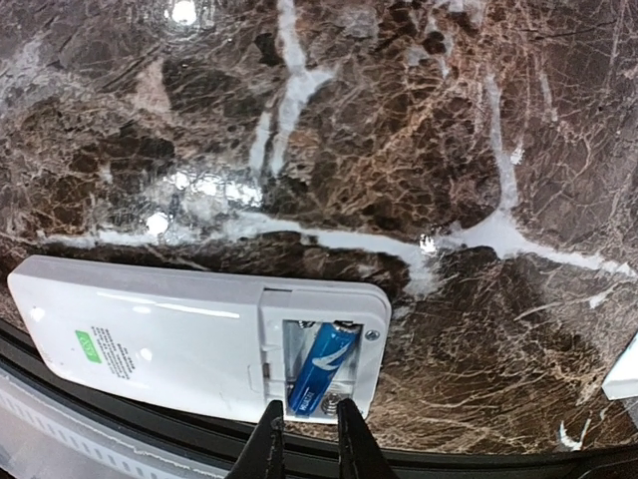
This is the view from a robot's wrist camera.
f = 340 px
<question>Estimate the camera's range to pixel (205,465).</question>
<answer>Pixel (205,465) sits about 6.3 inches away.</answer>
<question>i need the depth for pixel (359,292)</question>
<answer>Around 3.6 inches.</answer>
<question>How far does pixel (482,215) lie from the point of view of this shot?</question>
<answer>Roughly 3.4 inches.</answer>
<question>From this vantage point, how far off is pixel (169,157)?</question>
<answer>It's 3.4 inches away.</answer>
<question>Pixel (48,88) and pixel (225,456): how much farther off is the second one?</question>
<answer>Close to 3.0 inches.</answer>
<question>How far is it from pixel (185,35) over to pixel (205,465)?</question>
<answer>~7.9 inches</answer>
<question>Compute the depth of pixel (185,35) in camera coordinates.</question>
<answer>Pixel (185,35) sits about 2.8 inches away.</answer>
